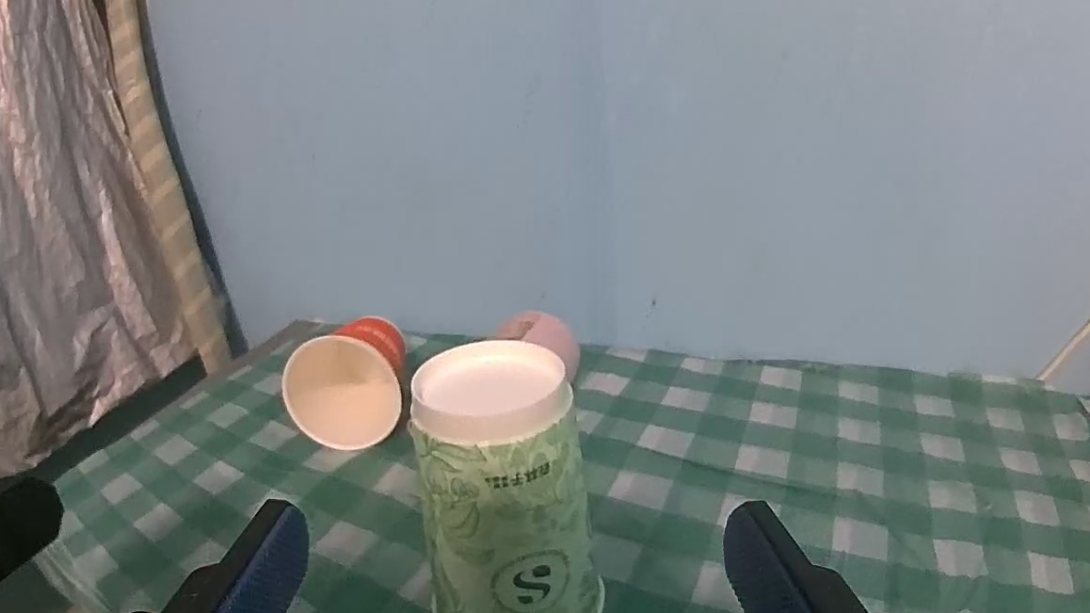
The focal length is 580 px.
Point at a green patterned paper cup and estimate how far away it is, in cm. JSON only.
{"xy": [518, 591], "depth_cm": 22.4}
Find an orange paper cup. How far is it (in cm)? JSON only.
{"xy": [340, 387], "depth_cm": 42.8}
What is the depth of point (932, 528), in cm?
27.2
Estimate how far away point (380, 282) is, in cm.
59.7
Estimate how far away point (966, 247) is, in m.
0.363
